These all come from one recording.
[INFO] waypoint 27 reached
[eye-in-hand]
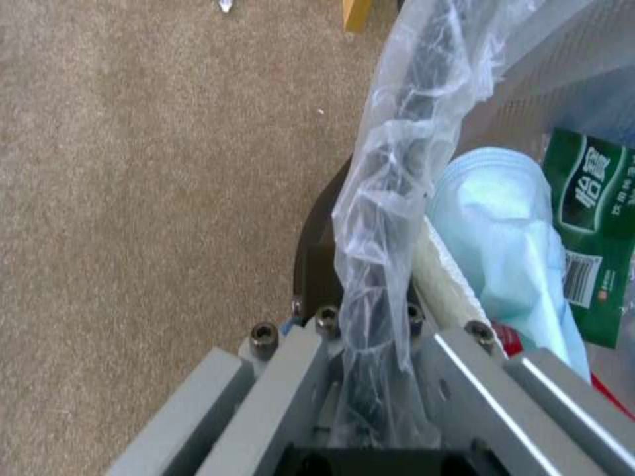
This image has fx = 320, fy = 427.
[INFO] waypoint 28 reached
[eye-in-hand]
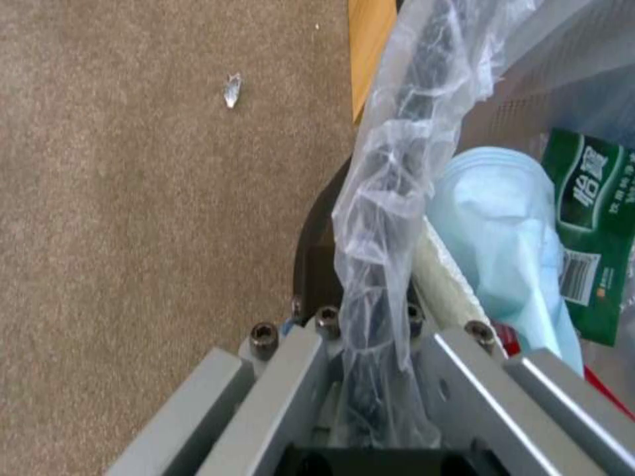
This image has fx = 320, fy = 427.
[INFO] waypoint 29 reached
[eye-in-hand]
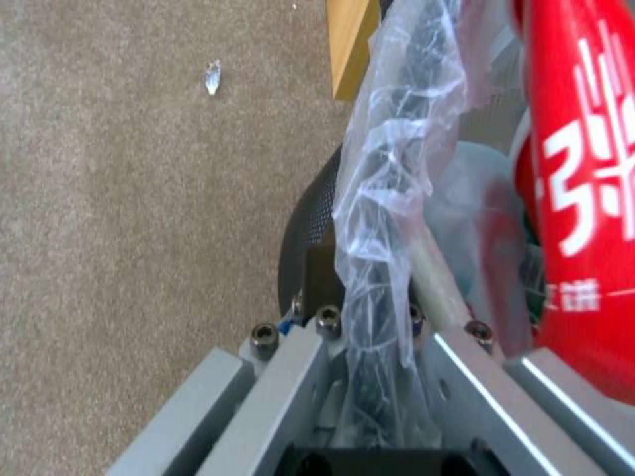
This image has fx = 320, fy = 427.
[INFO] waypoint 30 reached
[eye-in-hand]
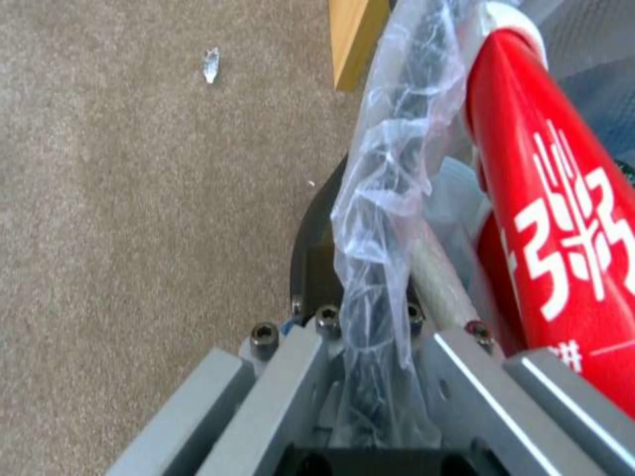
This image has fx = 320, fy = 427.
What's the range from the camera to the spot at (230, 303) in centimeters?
approximately 36.2 cm
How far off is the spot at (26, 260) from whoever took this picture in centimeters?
approximately 32.8 cm
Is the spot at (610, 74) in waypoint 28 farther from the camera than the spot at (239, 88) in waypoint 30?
no
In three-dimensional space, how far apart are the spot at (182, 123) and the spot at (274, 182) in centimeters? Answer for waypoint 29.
approximately 12.8 cm
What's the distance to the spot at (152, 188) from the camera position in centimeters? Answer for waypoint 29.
approximately 38.0 cm
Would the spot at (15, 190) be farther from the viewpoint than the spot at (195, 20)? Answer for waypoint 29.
no
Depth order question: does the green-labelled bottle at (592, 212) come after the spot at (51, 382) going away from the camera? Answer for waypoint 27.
no
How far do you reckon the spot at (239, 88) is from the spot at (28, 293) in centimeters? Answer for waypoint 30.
approximately 28.3 cm
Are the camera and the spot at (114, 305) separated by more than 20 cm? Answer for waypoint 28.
yes
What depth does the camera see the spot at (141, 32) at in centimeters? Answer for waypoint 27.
approximately 39.1 cm
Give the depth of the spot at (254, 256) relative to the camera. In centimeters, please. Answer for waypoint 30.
approximately 37.8 cm
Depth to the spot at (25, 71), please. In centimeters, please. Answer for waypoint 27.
approximately 35.4 cm
